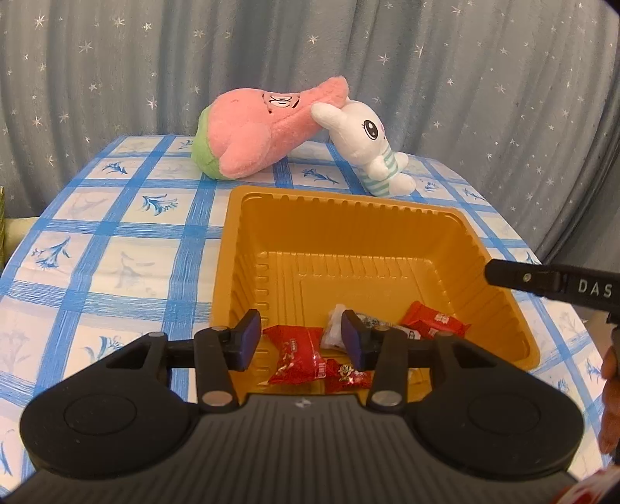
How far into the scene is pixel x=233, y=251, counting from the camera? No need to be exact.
approximately 216 mm
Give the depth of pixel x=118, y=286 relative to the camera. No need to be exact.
approximately 242 mm
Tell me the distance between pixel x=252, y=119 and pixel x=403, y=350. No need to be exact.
approximately 353 mm
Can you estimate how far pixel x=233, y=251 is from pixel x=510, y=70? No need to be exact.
approximately 845 mm
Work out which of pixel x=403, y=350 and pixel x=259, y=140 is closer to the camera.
pixel x=403, y=350
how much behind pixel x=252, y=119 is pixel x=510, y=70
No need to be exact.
approximately 168 mm
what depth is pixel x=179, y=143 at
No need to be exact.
approximately 507 mm
